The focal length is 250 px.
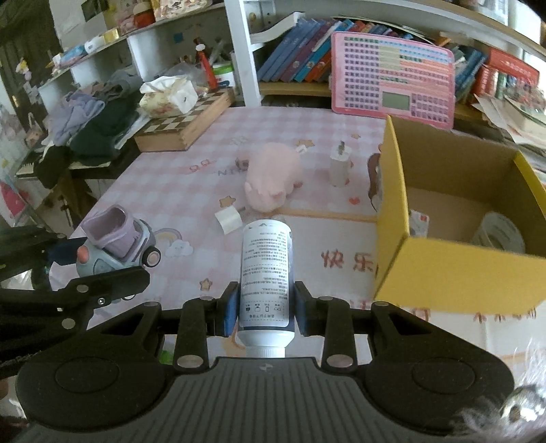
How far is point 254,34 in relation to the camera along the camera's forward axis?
509mm

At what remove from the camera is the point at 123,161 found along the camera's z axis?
527mm

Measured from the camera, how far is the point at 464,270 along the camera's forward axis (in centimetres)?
16.6

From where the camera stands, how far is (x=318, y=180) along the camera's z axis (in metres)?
0.394

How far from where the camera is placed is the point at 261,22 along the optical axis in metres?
0.625

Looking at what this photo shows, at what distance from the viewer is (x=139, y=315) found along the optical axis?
0.259ft

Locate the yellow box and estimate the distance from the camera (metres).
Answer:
(454, 272), 0.173 metres

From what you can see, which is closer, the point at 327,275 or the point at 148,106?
the point at 327,275

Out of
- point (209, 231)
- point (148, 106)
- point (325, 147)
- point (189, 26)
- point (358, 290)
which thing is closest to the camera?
point (358, 290)

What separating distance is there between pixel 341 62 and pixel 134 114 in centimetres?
54.2

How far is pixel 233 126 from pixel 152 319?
554mm

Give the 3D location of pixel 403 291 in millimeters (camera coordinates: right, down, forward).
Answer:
(137, 62, 217)

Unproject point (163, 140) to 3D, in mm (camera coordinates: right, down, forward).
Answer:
(-222, -192, 512)

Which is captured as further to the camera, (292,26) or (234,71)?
(234,71)

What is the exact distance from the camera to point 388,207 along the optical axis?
0.249 meters

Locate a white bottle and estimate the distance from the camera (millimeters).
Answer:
(266, 269), 132 millimeters

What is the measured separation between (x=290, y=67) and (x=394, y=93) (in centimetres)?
29.0

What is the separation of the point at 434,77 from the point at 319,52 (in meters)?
0.302

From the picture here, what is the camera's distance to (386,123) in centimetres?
29.2
